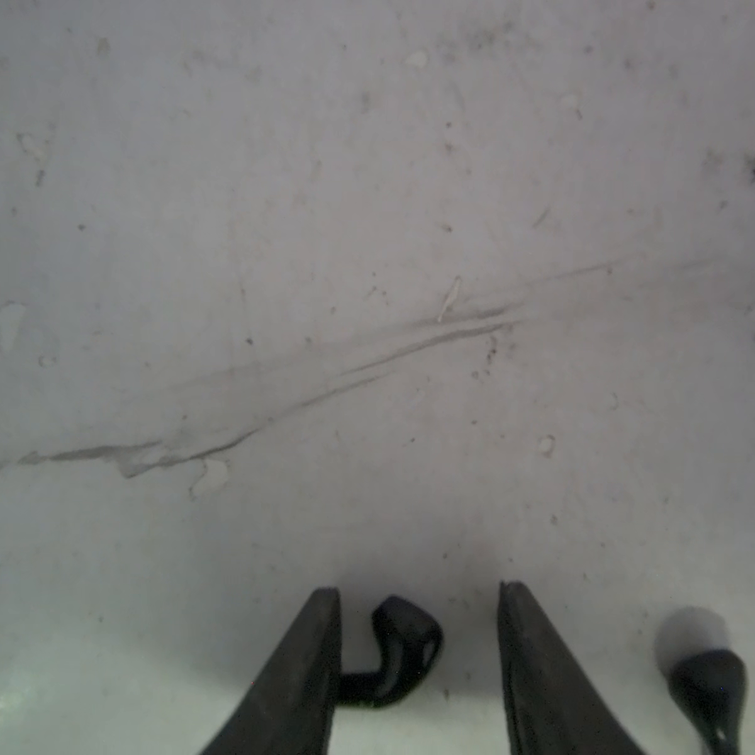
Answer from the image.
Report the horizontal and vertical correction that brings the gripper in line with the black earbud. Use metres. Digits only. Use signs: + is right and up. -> (-0.001, -0.010)
